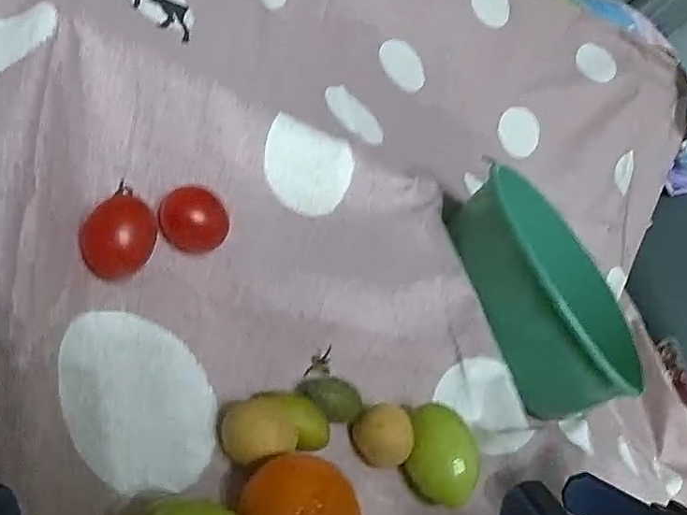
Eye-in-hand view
narrower than 1.4 centimeters, the yellow-green fruit at 382,436? (Y/N)
Answer: N.
Which one is closer up, the green bowl or the yellow-green fruit at 382,436?
Answer: yellow-green fruit
